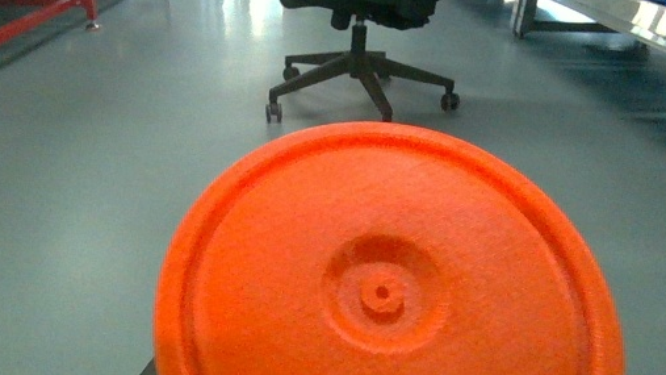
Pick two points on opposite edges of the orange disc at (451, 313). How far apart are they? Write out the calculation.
Real size ≈ 5.5 cm
Opposite edges: (155, 313), (615, 313)
Size in the image = 615 - 155 = 460 px
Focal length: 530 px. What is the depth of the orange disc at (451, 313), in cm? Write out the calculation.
Distance from the camera = focal length · real size / size in the image = 530 · 5.5 / 460 = 6.3 cm
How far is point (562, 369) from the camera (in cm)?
6.2
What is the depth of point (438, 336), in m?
0.06
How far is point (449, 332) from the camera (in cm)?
6.3
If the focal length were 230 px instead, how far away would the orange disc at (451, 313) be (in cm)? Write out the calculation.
Distance from the camera = focal length · real size / size in the image = 230 · 5.5 / 460 = 2.8 cm
